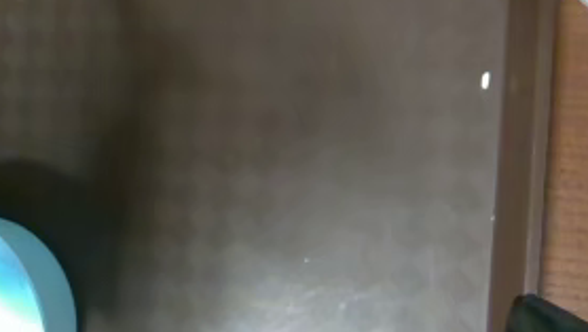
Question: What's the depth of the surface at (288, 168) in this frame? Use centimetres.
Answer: It's roughly 30.2 centimetres from the lens.

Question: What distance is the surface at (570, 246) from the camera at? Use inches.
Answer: 11.1 inches, roughly.

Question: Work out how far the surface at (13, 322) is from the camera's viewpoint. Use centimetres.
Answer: Close to 33.4 centimetres.

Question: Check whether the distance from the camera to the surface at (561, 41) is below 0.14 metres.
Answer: No

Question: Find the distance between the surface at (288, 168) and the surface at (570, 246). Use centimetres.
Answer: Around 10.8 centimetres.

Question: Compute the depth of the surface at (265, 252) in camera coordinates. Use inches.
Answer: The depth is 12.1 inches.

